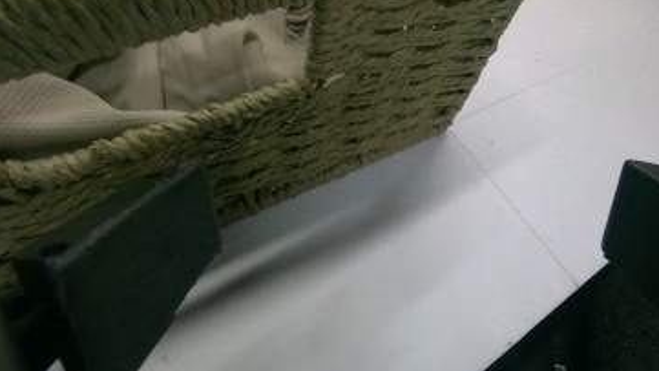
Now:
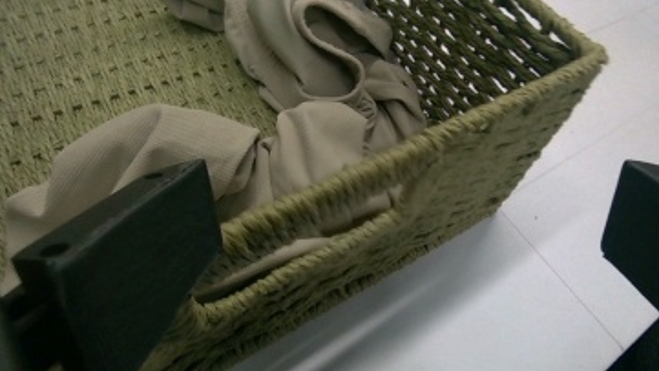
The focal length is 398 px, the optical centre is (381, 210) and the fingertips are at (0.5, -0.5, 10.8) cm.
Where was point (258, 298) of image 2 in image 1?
[98, 166]
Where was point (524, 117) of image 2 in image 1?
out of view
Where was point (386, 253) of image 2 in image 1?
[305, 155]
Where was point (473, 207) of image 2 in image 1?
[418, 114]
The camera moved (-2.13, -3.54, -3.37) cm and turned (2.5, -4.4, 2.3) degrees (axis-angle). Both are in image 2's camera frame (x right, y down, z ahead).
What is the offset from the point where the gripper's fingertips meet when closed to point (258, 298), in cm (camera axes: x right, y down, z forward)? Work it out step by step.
Match in image 1: (98, 166)
Lens distortion: small
With the camera's turn undone = (98, 166) rotated by (-2.5, 4.4, -2.3) degrees = (141, 195)
Shift in x = 141 - 258 = -117 px
Pixels from centre = 141 - 381 = -240 px
Depth = (focal length * move right - pixels from centre * move ahead) / shift = (398 * (-2.13) - (-240) * (-3.37)) / (-117) = (-847.74 - 808.8) / (-117) = -1656.54 / (-117) = 14.2 cm
Right of the camera = (x - centre x) * depth / focal length = (258 - 381) * 14.2 / 398 = -4.4 cm
Down from the camera = (y - centre y) * depth / focal length = (298 - 210) * 14.2 / 398 = 3.1 cm
Offset = (right, down, depth) - fingertips = (-4.4, 3.1, 14.2) - (0.5, -0.5, 10.8) = (-4.9, 3.6, 3.4) cm
Between the fingers? no
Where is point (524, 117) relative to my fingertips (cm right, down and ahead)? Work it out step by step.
Match in image 1: out of view, so can't triangulate
Depth ≈ 14.6 cm
Right of the camera = (x - centre x) * depth / focal length = (524 - 381) * 14.6 / 398 = 5.2 cm
Down from the camera = (y - centre y) * depth / focal length = (117 - 210) * 14.6 / 398 = -3.4 cm
Offset = (right, down, depth) - fingertips = (5.2, -3.4, 14.6) - (0.5, -0.5, 10.8) = (4.7, -2.9, 3.8) cm
Between the fingers? no
